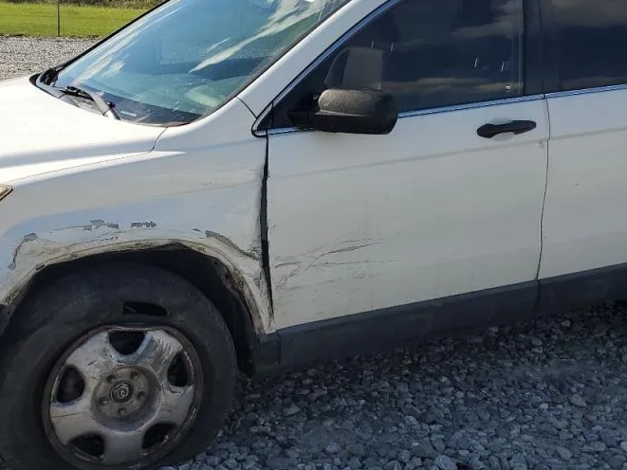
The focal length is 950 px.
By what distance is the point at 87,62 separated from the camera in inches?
171

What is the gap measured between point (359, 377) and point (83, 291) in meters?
1.55

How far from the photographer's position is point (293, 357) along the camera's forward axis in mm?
3544

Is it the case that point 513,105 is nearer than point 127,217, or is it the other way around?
point 127,217

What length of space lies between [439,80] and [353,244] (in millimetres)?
755

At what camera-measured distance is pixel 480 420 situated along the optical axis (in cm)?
390

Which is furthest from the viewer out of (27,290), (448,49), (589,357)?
(589,357)

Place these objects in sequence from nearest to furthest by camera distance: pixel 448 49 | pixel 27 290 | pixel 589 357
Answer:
pixel 27 290 < pixel 448 49 < pixel 589 357

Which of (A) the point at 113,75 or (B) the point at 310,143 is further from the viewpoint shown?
(A) the point at 113,75

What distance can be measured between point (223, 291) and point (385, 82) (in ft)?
3.27

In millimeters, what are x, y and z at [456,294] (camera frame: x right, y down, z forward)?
(578, 238, 3838)

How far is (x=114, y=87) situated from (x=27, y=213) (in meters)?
1.00

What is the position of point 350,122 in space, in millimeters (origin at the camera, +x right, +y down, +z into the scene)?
(127, -388, 3245)

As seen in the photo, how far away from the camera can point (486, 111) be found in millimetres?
3743

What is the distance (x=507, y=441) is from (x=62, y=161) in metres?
2.00

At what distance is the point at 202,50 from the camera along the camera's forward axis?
3.83 m

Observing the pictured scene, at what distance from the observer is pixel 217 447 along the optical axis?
3617 mm

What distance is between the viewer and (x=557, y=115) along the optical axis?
3907mm

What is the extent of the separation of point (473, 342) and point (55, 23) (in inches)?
1204

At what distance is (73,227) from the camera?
9.97ft

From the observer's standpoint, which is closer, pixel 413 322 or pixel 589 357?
pixel 413 322

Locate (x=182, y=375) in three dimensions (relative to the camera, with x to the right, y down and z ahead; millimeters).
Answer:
(-461, 494, 3373)

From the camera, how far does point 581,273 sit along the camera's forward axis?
13.7 feet
